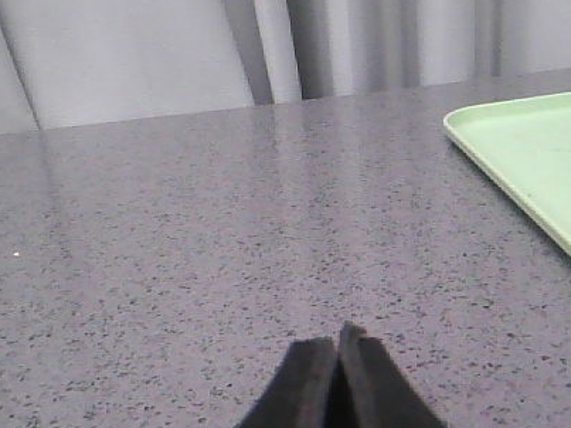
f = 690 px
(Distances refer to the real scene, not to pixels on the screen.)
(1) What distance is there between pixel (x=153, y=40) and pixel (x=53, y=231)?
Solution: 25.6 cm.
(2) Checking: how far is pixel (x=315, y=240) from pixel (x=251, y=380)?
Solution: 11.8 cm.
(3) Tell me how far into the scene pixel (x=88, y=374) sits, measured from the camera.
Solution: 27.8 cm.
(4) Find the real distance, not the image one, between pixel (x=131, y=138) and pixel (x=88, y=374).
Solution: 34.0 cm.
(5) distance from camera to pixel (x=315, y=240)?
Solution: 36.3 cm.
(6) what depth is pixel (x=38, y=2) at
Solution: 60.3 cm.
